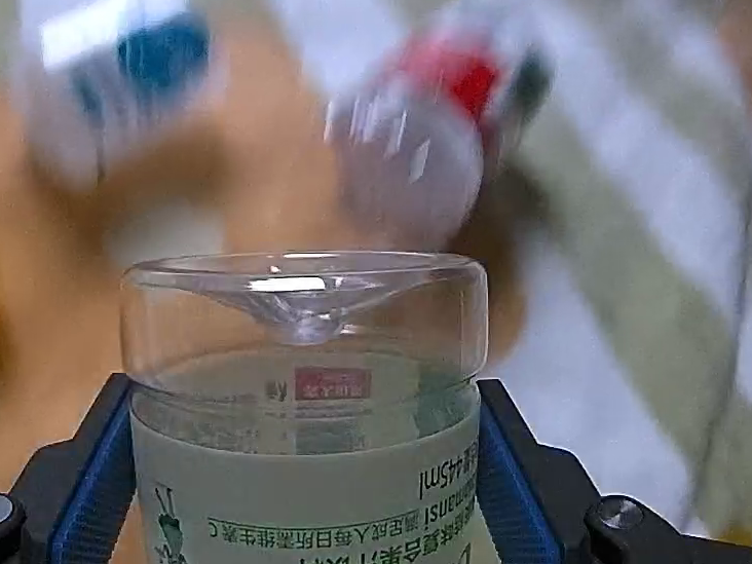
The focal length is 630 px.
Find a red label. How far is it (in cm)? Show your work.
Pixel: (315, 386)
Edge pixels: (295, 384), (370, 384)
Apparent size = 370 - 295 = 75 px
Actual size ~ 1.1 cm
Depth = focal length * actual size / apparent size = 630 * 1.1 / 75 = 9.2 cm
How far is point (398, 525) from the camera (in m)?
0.09
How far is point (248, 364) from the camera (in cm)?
9.8
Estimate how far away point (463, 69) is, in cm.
23.5
